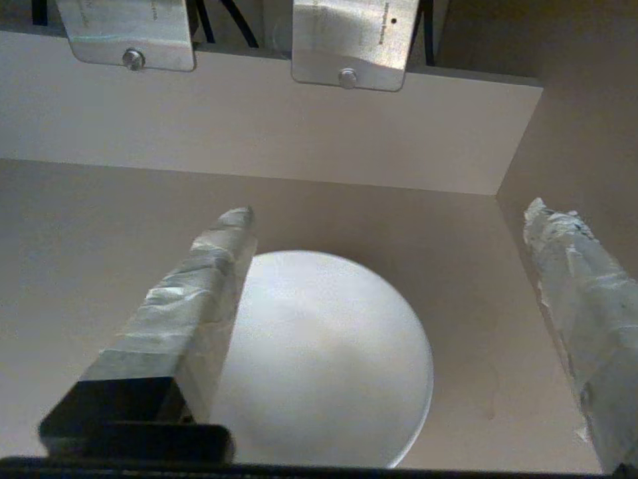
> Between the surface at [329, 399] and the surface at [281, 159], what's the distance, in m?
I'd say 0.204 m.
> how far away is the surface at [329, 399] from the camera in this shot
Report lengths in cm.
22.1 cm, roughly.
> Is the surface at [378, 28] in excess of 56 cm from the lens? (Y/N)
N.
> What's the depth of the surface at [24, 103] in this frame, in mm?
Maybe 335 mm.
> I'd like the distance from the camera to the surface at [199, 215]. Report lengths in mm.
I'd estimate 332 mm.
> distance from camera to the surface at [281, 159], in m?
Looks like 0.358 m.
